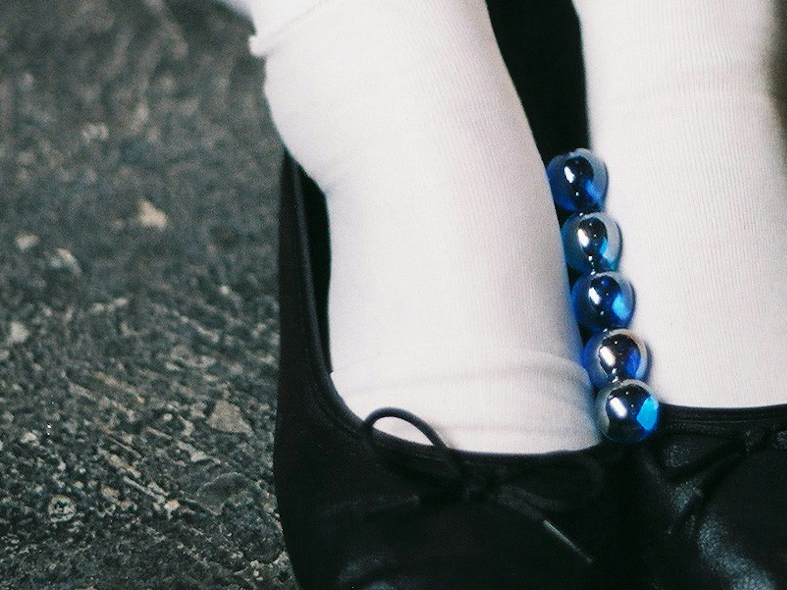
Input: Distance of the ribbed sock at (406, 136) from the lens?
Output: 63.7 centimeters.
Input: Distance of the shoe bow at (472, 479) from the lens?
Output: 60.2 centimeters.
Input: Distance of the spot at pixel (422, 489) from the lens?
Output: 60.0 centimeters.
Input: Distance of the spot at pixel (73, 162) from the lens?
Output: 79.7 centimeters.
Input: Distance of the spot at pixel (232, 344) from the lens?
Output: 72.1 centimeters.
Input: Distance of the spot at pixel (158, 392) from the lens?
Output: 70.3 centimeters.
